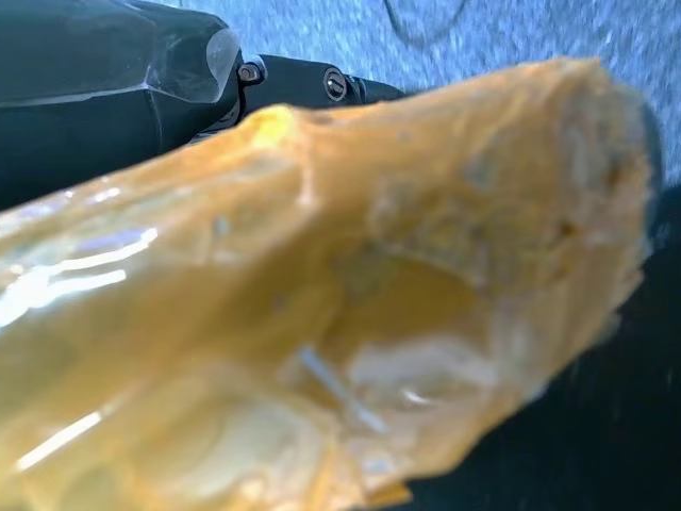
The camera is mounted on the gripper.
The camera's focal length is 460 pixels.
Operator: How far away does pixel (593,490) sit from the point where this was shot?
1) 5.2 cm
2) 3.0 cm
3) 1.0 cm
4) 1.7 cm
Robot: 1
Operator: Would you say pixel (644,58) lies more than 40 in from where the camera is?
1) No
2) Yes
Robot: 1
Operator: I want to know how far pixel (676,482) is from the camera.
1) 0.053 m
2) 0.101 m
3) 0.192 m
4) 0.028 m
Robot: 1
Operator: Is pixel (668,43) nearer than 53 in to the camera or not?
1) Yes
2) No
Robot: 1
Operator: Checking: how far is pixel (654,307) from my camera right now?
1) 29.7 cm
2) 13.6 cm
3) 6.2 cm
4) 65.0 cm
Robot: 3
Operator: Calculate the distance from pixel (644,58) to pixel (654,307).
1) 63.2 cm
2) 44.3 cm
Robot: 1
